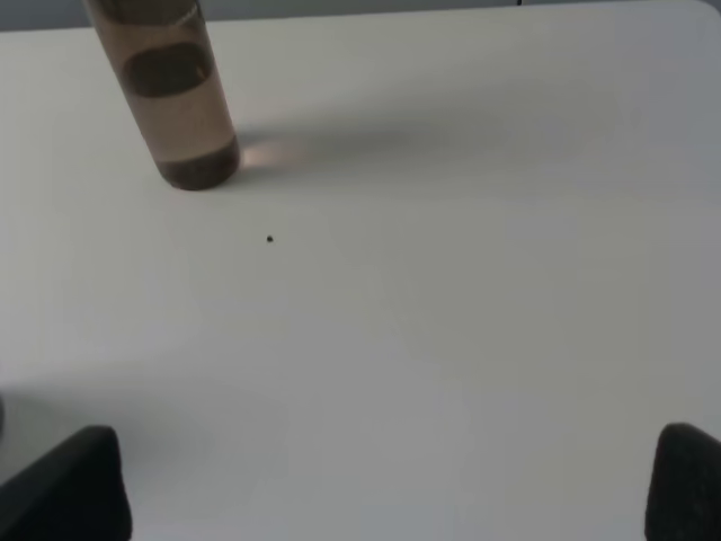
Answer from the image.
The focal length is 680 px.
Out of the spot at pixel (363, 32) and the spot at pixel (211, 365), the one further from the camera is the spot at pixel (363, 32).
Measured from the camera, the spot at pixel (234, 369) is 0.42 metres away.
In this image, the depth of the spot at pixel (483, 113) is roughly 0.57 metres.
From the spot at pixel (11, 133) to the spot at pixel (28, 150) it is 0.03 metres.
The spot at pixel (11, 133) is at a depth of 0.57 metres.
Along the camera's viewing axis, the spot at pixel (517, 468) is 0.38 metres out.
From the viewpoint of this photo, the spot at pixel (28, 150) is 0.56 metres away.
